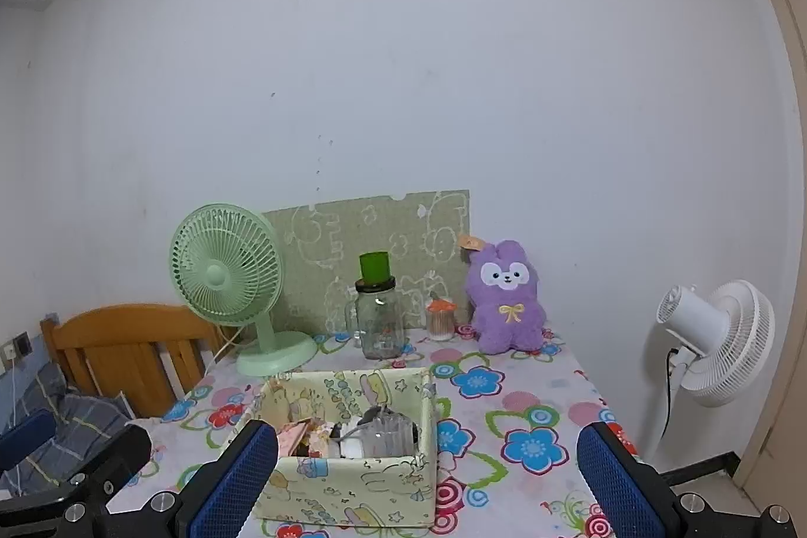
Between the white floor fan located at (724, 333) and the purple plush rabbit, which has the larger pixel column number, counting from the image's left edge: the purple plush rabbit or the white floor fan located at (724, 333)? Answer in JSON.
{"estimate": "the white floor fan"}
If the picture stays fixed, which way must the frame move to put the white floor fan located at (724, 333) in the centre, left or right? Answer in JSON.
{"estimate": "right"}
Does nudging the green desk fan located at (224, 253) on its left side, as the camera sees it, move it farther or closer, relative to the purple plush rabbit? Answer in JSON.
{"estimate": "closer"}
